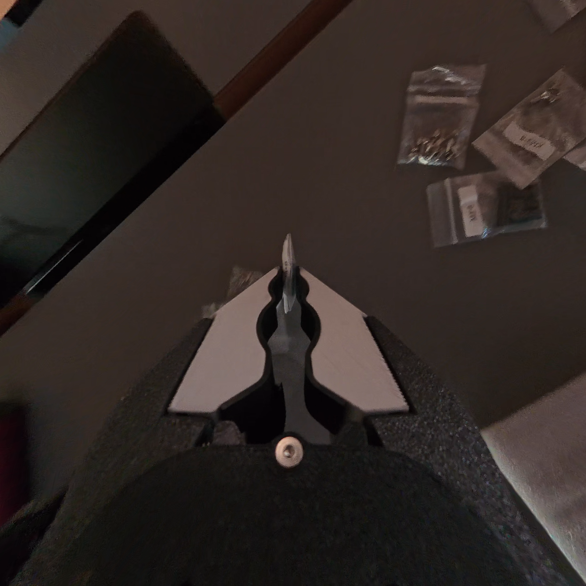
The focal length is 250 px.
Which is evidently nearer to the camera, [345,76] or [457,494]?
[457,494]

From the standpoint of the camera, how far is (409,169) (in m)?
0.160

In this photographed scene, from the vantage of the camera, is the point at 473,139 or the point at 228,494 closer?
the point at 228,494

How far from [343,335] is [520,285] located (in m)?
0.139

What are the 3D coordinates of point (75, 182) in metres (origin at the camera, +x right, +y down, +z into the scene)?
(-0.173, -0.088, 0.196)

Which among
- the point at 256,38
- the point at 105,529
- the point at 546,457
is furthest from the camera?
the point at 256,38

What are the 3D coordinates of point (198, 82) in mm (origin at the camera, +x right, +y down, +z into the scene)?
(-69, -153, 179)

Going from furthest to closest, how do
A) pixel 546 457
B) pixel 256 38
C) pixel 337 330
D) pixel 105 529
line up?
pixel 256 38 → pixel 546 457 → pixel 337 330 → pixel 105 529

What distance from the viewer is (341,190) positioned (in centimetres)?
16.6

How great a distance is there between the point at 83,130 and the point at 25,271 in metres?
0.125

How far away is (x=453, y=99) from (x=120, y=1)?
253mm

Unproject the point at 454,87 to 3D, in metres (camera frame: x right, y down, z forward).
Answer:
(0.100, -0.127, 0.152)

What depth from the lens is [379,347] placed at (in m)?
0.082

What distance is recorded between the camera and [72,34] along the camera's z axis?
19.3 centimetres

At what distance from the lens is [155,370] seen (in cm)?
7.4

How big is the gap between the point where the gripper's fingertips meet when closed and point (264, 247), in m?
0.035

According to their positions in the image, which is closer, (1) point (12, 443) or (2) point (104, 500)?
(2) point (104, 500)

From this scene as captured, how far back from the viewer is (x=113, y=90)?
189 mm

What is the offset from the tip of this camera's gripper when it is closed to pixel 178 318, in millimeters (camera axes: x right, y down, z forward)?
(-86, 33, 33)

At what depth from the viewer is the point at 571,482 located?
5.75 inches

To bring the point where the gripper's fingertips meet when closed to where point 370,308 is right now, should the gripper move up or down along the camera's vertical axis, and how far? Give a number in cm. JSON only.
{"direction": "down", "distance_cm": 2.5}

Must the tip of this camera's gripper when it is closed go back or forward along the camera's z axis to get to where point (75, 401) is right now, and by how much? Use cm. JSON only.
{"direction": "forward", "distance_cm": 4.7}

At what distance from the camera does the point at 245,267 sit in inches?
6.98

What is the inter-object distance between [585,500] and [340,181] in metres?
0.244

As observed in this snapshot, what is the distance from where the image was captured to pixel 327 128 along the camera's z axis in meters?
0.167

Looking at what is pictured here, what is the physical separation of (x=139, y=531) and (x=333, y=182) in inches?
7.03

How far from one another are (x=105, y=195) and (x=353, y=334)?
8.59 inches
